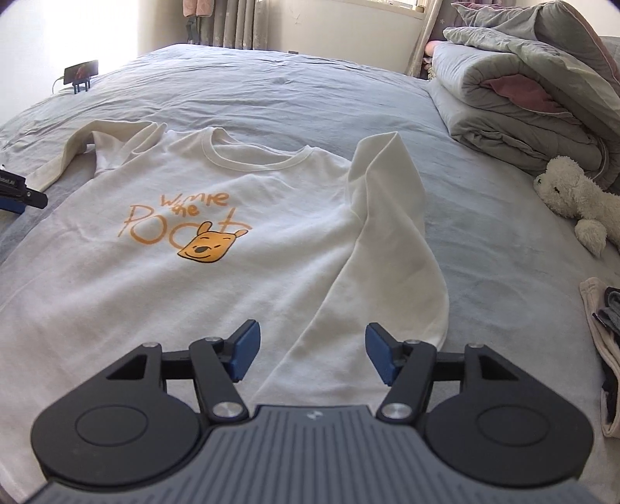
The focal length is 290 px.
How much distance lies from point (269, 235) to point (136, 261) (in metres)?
0.119

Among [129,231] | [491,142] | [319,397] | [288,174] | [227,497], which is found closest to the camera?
[227,497]

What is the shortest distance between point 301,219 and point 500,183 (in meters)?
0.367

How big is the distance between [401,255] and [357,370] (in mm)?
108

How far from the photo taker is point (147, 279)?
0.650 feet

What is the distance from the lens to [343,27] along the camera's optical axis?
1752 mm

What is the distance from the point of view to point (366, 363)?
0.588ft

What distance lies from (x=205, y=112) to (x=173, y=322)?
0.441 m

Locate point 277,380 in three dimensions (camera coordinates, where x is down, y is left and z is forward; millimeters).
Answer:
(74, 21, 161)

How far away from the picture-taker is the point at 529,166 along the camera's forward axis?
492 millimetres

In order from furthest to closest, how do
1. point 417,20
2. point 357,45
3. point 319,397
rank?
1. point 357,45
2. point 417,20
3. point 319,397

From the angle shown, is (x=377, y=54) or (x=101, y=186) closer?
(x=101, y=186)

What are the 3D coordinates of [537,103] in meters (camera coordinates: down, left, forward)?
(-0.319, -0.466, 0.395)

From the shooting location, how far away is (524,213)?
1.159ft

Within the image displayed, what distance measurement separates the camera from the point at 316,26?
1.793 metres

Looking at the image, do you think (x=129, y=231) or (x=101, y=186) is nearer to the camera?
(x=129, y=231)

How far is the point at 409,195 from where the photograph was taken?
247 millimetres

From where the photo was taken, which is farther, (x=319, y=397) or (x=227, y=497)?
(x=319, y=397)

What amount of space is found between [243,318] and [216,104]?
0.498 meters

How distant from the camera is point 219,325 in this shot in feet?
0.598

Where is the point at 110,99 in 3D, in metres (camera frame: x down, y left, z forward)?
(-0.422, 0.539, 0.542)

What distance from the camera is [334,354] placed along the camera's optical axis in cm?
17.7

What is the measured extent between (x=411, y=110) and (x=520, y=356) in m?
0.647
